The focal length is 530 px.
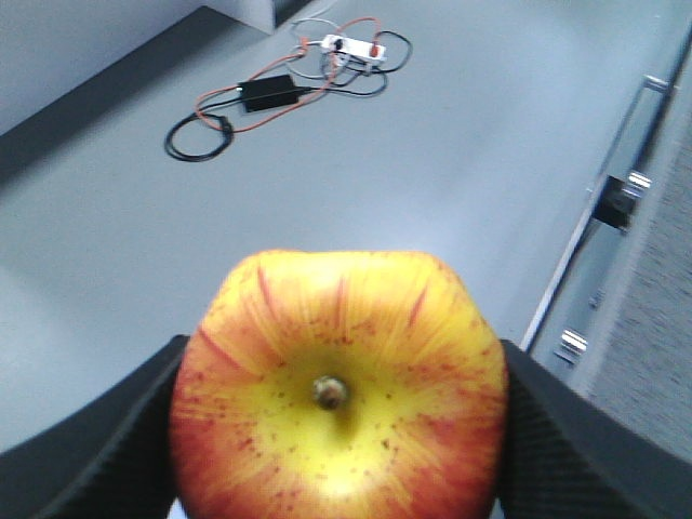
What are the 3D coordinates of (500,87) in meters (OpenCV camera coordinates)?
(0.532, -0.537, 1.838)

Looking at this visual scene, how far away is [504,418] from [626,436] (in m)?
0.021

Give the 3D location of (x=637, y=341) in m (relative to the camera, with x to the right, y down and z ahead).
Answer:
(0.182, 0.061, 0.335)

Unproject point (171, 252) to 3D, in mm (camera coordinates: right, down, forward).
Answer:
(-443, 23, 1365)

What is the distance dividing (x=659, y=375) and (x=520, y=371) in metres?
0.278

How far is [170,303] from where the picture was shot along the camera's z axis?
127.9cm

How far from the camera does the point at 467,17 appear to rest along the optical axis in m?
2.073

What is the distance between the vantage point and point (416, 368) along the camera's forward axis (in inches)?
3.66

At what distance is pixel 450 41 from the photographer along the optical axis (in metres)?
1.976

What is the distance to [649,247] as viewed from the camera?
1.249ft

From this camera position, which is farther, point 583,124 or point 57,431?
point 583,124

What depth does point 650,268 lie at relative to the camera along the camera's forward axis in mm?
369

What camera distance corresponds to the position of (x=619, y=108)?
180.5 centimetres

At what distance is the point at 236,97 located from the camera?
172.1cm

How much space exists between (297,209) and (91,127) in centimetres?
69.4

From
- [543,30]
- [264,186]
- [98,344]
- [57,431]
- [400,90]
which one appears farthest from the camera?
[543,30]

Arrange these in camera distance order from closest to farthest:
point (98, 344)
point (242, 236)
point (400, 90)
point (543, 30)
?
1. point (98, 344)
2. point (242, 236)
3. point (400, 90)
4. point (543, 30)

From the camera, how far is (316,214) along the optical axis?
1464mm

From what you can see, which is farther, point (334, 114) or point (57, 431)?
point (334, 114)

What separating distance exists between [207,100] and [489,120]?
91.0cm

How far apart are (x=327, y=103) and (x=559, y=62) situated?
0.883 m

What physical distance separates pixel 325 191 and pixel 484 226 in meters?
0.453

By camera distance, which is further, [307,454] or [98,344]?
[98,344]
